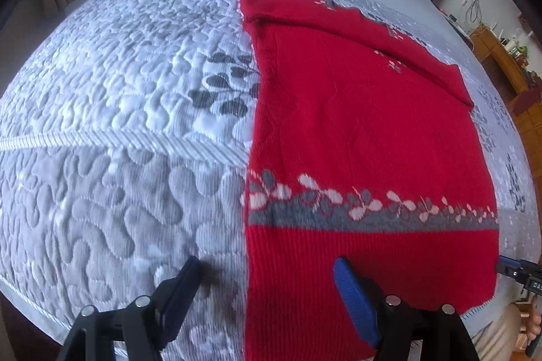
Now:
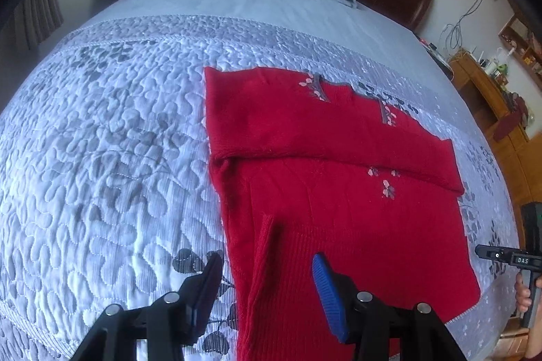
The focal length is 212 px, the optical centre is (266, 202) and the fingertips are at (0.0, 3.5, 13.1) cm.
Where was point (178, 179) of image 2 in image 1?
[218, 28]
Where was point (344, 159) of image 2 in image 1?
[353, 37]
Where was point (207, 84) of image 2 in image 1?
out of view
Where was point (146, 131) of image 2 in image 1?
[193, 13]
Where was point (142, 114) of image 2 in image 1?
[188, 6]
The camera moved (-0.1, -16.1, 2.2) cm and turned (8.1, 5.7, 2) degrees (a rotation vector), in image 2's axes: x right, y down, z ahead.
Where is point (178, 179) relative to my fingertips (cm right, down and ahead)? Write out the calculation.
Same point in image 1: (218, 28)
Lens distortion: too large to triangulate
Estimated depth: about 19.1 cm
Right of the camera: about -8.5 cm
Down from the camera: about -2.2 cm
Offset = (right, down, depth) - fingertips = (-8.5, -2.2, 19.1) - (0.0, 3.5, 13.1) = (-8.5, -5.7, 6.0) cm
Between the fingers? no
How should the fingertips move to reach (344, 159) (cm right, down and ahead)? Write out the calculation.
Same point in image 1: (353, 37)
Lens distortion: too large to triangulate
Estimated depth: about 24.9 cm
Right of the camera: about 9.7 cm
Down from the camera: about -5.4 cm
Offset = (right, down, depth) - fingertips = (9.7, -5.4, 24.9) - (0.0, 3.5, 13.1) = (9.7, -8.9, 11.8) cm
Between the fingers? no
